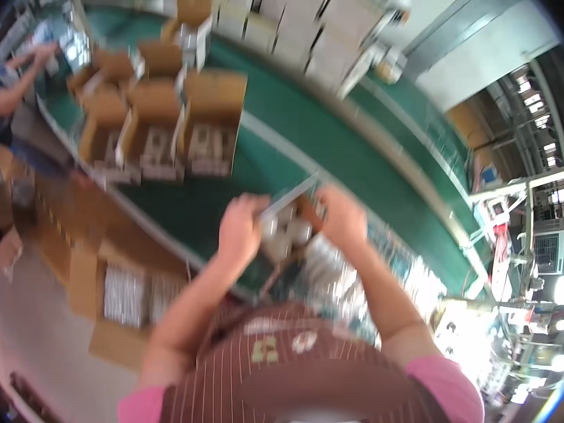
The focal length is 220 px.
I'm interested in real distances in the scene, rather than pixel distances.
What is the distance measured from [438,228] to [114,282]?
58.92 inches

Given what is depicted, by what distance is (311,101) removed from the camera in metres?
0.646

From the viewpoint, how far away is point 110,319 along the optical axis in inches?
27.93

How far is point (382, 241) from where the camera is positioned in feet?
2.143

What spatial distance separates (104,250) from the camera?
2.568 feet

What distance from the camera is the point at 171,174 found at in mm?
471

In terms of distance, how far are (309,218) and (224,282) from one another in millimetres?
245

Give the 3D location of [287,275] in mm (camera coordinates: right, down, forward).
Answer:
(14, 168, 559)

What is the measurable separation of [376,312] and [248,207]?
300 mm

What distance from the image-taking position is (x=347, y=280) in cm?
48.9

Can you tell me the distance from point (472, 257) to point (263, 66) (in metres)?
1.239

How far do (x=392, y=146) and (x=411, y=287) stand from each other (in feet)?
1.700

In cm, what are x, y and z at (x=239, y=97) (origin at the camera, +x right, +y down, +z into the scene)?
(-7.9, -21.8, 36.9)

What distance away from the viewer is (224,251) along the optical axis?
13.75 inches

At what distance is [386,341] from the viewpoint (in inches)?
12.36

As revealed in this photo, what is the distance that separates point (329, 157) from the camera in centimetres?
69.2

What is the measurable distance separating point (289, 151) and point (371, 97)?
0.489 m

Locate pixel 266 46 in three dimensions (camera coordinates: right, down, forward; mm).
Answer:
(-46, -563, 581)
